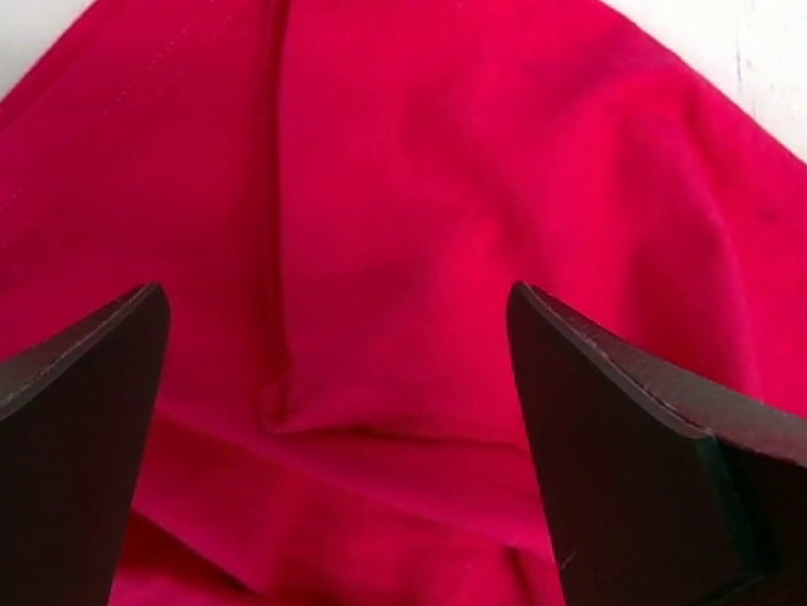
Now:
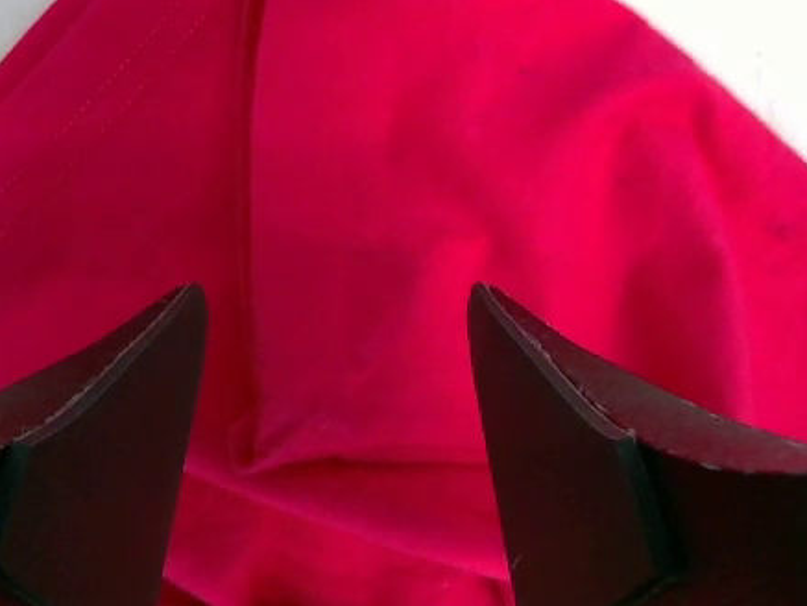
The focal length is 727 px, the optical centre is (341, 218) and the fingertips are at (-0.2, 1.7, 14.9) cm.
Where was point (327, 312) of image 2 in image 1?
[350, 287]
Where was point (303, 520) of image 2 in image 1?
[332, 486]
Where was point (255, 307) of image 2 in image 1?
[283, 280]
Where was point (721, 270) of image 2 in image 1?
[718, 251]
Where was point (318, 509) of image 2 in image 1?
[345, 475]
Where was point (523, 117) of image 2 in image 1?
[527, 108]
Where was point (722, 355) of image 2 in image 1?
[726, 326]
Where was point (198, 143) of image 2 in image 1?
[226, 132]
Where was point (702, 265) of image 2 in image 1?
[700, 246]
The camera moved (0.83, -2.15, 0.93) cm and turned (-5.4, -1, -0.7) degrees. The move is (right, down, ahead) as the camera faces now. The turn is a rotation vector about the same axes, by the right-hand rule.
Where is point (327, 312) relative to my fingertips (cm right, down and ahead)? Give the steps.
Same point in image 1: (350, 287)
Lens distortion: small
Corrected for the turn = (350, 287) rotated by (5.4, 1, 0.7) degrees = (362, 218)
Disparity in y = 218 - 312 = -94 px
Pixels from centre = 218 - 218 = 0 px
Depth = (focal length * move down - pixels from centre * move ahead) / disparity = (727 * (-2.15) - 0 * 0.93) / (-94) = (-1563.05 - 0) / (-94) = -1563.05 / (-94) = 16.6 cm
Right of the camera = (x - centre x) * depth / focal length = (327 - 341) * 16.6 / 727 = -0.3 cm
Down from the camera = (y - centre y) * depth / focal length = (312 - 218) * 16.6 / 727 = 2.1 cm
Offset = (right, down, depth) - fingertips = (-0.3, 2.1, 16.6) - (-0.2, 1.7, 14.9) = (-0.1, 0.4, 1.7) cm
Would the fingertips close on that exact spot? maybe
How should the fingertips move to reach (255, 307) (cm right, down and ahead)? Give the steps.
Same point in image 1: (283, 280)
Lens distortion: small
Corrected for the turn = (283, 280) rotated by (5.4, 1, 0.7) degrees = (296, 211)
Disparity in y = 211 - 307 = -96 px
Pixels from centre = 211 - 218 = -7 px
Depth = (focal length * move down - pixels from centre * move ahead) / disparity = (727 * (-2.15) - (-7) * 0.93) / (-96) = (-1563.05 - (-6.51)) / (-96) = -1556.54 / (-96) = 16.2 cm
Right of the camera = (x - centre x) * depth / focal length = (255 - 341) * 16.2 / 727 = -1.9 cm
Down from the camera = (y - centre y) * depth / focal length = (307 - 218) * 16.2 / 727 = 2.0 cm
Offset = (right, down, depth) - fingertips = (-1.9, 2.0, 16.2) - (-0.2, 1.7, 14.9) = (-1.7, 0.3, 1.3) cm
Would the fingertips close on that exact spot? maybe
